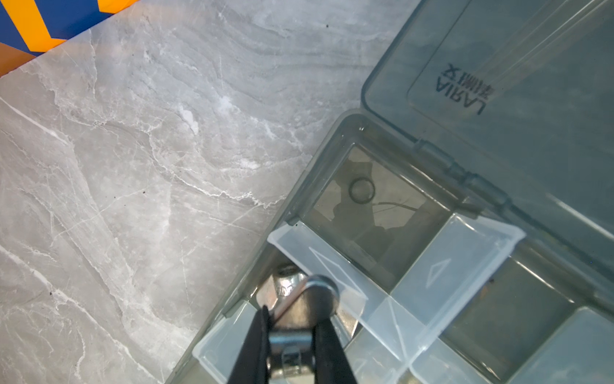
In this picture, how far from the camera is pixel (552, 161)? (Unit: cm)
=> Pixel (552, 161) appears at a camera distance of 13.7 cm.
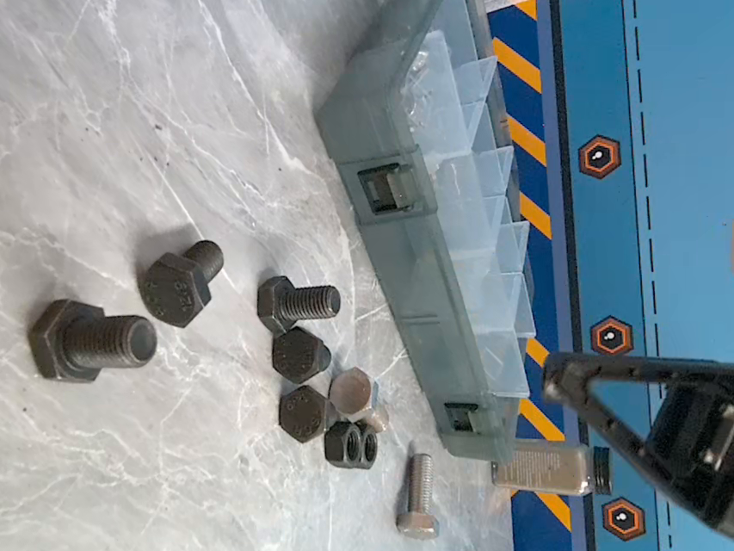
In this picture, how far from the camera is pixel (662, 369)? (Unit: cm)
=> Pixel (662, 369) appears at a camera distance of 28.5 cm.
